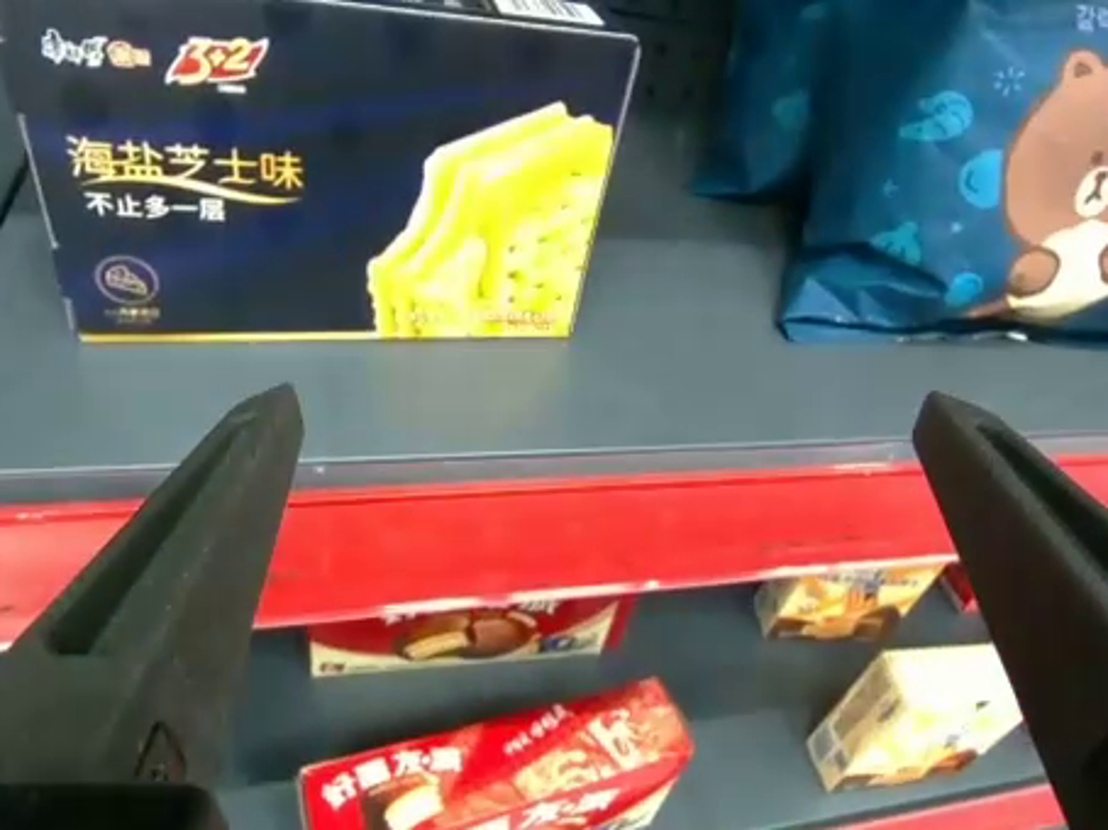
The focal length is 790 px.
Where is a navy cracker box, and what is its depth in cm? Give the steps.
Pixel: (320, 162)
Endpoints: (35, 169), (608, 169)
Size in pixels = 608 − 35 = 573 px
Actual size ≈ 16.5 cm
Distance = focal length × actual size ÷ size in pixels = 790 × 16.5 ÷ 573 = 22.7 cm
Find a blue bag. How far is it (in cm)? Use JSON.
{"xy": [1031, 111], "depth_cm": 29.8}
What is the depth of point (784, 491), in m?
0.28
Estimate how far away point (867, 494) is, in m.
0.28
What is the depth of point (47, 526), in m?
0.21
